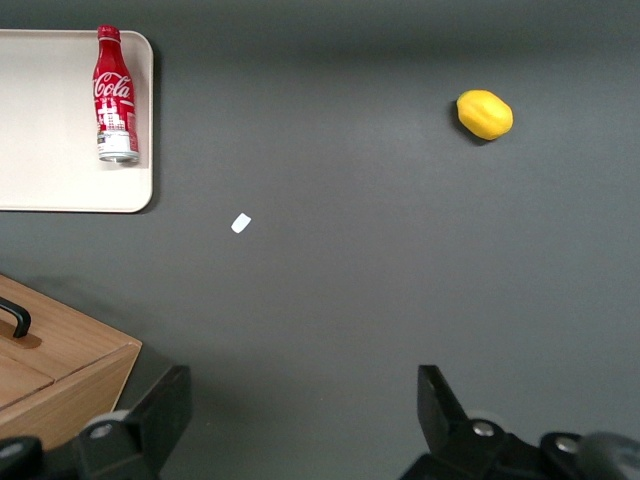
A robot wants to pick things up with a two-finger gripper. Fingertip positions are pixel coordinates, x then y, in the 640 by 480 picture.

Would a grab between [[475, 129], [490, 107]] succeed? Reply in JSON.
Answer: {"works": false, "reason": "too_narrow"}

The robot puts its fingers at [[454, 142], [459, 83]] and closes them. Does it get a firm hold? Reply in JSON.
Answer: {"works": false, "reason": "slips"}

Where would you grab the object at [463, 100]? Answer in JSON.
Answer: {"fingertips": [[475, 88], [488, 145]]}

